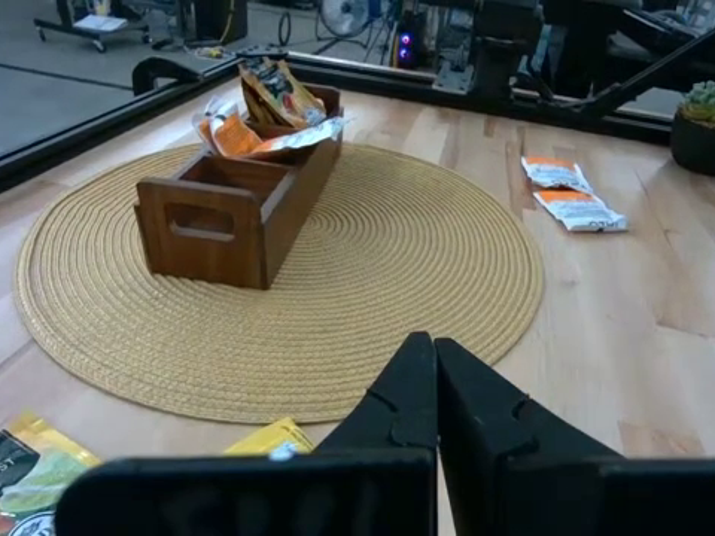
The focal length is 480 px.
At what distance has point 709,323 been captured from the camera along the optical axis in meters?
0.313

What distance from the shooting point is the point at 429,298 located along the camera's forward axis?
0.317 metres

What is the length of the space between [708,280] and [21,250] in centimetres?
49.8

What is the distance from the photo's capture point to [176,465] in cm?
3.7

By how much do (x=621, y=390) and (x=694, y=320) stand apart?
107 millimetres

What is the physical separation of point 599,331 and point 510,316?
59mm

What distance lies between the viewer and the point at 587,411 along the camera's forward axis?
0.805 feet

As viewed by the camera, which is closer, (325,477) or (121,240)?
(325,477)

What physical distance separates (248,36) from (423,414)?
3.927 meters

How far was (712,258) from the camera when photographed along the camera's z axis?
0.385 metres

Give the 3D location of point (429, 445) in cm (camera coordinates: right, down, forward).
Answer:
(0.9, 2.3, 6.1)

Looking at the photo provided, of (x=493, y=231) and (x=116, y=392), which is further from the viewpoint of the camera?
(x=493, y=231)

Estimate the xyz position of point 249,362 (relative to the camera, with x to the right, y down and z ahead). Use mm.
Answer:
(-57, 51, 263)

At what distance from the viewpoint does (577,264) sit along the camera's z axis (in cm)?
36.4

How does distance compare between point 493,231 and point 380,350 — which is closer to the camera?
point 380,350

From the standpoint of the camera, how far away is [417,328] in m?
0.292

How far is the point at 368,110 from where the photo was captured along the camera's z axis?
24.58 inches

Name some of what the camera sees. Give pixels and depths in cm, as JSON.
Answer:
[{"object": "mat", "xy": [376, 320], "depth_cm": 29.6}]
